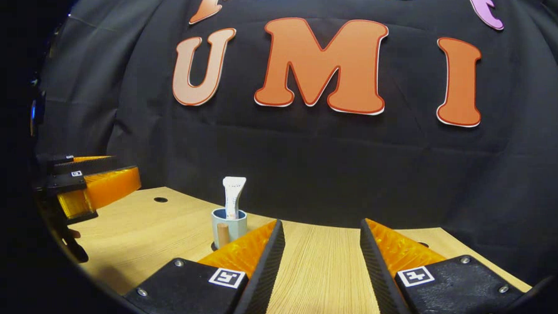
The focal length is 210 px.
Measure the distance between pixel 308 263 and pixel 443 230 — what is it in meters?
0.50

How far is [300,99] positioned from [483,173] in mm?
670

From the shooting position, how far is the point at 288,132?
0.56m

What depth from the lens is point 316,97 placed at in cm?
51.8

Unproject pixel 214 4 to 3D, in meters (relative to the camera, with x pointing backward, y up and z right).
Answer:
(-0.553, 0.668, -0.308)

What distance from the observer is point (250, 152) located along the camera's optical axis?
613 millimetres

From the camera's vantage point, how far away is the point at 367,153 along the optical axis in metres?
0.51

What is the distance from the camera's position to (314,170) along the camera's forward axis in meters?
0.56

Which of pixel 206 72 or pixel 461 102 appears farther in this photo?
pixel 206 72

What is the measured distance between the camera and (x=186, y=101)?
2.135 feet

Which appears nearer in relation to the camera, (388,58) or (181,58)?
(388,58)

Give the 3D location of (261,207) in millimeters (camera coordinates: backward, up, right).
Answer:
(-651, -190, -64)

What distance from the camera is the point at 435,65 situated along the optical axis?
0.38 metres

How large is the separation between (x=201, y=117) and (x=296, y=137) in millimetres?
341

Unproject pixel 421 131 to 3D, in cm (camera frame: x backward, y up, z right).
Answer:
(-44.5, 7.4, 39.0)

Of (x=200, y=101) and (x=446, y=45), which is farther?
(x=200, y=101)

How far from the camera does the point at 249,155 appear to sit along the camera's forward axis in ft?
2.02

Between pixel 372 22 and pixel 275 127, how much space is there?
0.47 metres

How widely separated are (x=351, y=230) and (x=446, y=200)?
0.33 meters

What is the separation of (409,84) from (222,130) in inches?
23.11

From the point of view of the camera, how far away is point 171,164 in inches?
29.37
